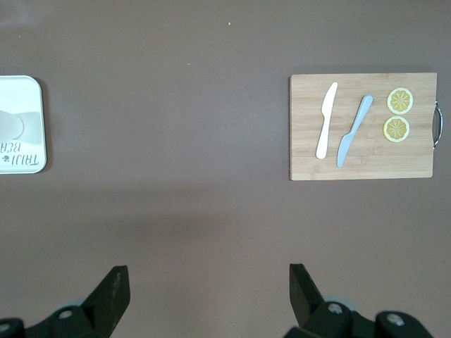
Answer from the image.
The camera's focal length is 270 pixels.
The breadth of the wooden cutting board is about 0.327 metres.
From the lens, the wooden cutting board is about 0.623 metres away.
